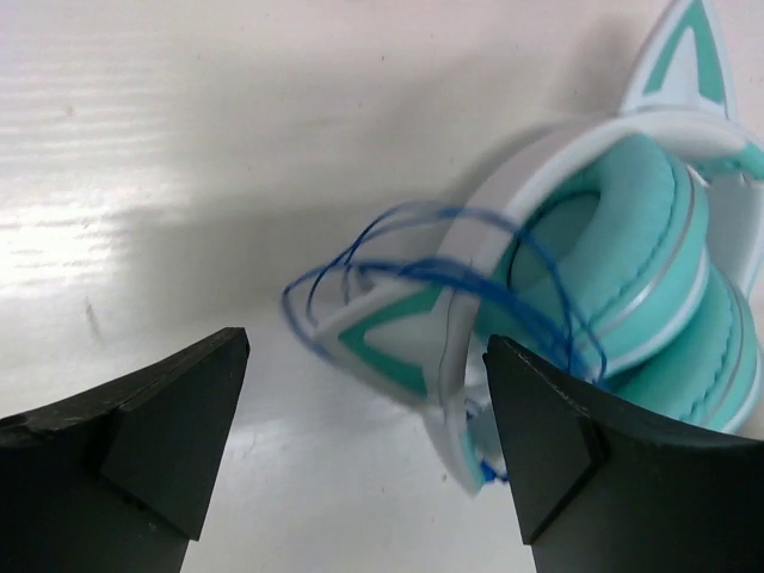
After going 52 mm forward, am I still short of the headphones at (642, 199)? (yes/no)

No.

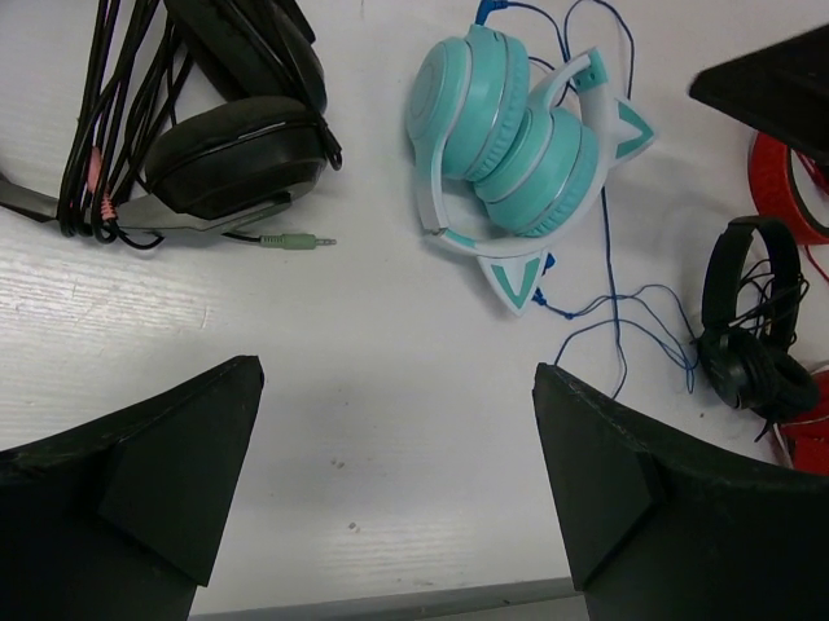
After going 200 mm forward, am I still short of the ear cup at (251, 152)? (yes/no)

No.

